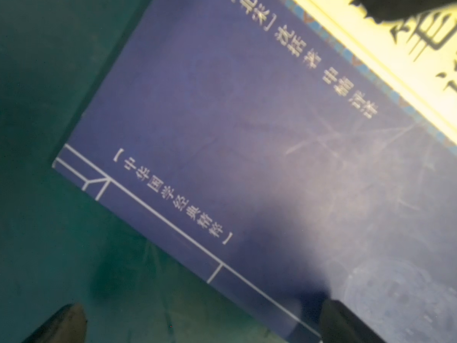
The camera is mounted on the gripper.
sideways and up-down end effector shift to the blue cover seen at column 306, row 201 (cm):
right 4, up 3
